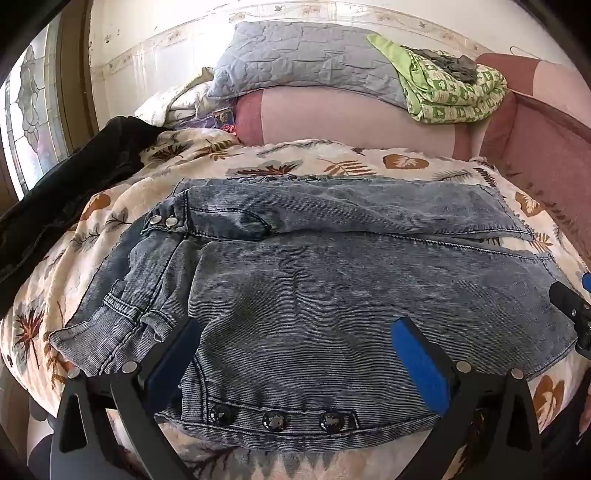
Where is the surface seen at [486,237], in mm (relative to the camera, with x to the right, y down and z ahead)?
(254, -22, 220)

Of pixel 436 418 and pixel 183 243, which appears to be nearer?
pixel 436 418

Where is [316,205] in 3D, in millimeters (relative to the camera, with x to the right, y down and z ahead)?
(23, -50, 231)

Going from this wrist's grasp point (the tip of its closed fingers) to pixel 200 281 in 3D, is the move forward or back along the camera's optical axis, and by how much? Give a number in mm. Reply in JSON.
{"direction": "forward", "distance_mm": 35}

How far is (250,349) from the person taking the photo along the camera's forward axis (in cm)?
13.2

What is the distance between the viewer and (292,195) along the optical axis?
23.1 cm

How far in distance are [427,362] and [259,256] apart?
6.30 inches

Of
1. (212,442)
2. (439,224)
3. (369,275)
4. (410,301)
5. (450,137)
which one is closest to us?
(212,442)

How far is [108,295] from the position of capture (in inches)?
6.18

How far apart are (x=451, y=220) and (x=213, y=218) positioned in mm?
275

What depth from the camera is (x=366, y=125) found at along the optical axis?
0.548m

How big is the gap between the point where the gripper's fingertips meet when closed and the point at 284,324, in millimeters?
25

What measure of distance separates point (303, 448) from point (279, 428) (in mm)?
18

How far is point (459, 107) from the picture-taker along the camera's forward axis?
1.396 ft

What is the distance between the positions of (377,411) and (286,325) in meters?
0.084

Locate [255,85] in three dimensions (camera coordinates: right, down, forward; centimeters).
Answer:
(-11.4, -49.6, 52.7)

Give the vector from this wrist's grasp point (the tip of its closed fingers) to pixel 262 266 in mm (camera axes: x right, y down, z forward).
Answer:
(-26, -25, 59)

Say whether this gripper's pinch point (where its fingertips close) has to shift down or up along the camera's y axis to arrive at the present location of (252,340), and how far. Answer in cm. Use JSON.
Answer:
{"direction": "down", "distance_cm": 2.1}

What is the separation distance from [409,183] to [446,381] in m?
0.345

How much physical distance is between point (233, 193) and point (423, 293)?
210 millimetres

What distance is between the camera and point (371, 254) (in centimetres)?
21.3

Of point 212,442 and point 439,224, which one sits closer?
point 212,442

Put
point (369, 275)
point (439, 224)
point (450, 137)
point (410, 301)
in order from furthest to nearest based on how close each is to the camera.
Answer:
point (450, 137), point (439, 224), point (369, 275), point (410, 301)

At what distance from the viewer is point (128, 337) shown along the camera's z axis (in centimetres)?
12.5

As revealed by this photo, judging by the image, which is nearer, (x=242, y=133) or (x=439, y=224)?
(x=439, y=224)

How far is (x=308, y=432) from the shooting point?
95mm

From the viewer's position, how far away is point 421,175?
0.397 metres
